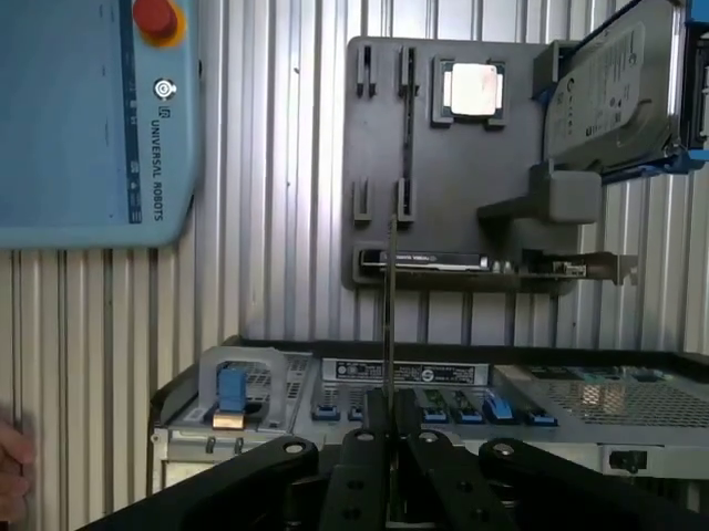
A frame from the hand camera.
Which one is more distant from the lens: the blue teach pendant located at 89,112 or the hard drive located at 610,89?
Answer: The blue teach pendant.
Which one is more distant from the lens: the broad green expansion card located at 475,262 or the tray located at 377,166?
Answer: The tray.
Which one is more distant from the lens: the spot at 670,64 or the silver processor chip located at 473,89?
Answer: The silver processor chip located at 473,89.
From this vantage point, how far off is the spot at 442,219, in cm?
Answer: Around 37.8 cm.
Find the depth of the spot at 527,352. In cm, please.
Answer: Around 37.9 cm.
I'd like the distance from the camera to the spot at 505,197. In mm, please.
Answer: Around 379 mm.
